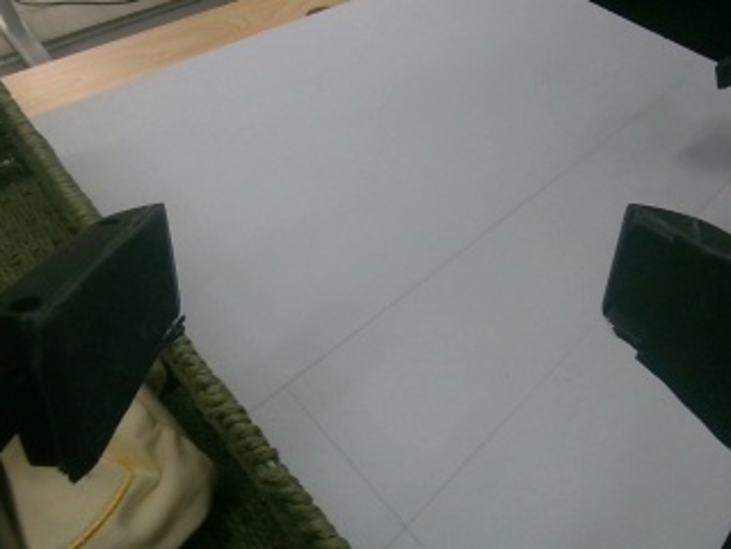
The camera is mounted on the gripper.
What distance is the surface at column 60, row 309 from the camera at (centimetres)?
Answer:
approximately 6.3 cm
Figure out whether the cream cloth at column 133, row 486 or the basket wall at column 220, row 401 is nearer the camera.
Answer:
the basket wall
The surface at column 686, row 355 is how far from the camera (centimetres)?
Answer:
approximately 7.8 cm
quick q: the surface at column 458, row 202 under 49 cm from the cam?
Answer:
yes
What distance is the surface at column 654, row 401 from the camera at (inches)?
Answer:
approximately 11.1 in
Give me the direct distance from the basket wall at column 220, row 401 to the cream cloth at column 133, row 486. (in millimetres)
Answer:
approximately 83 mm
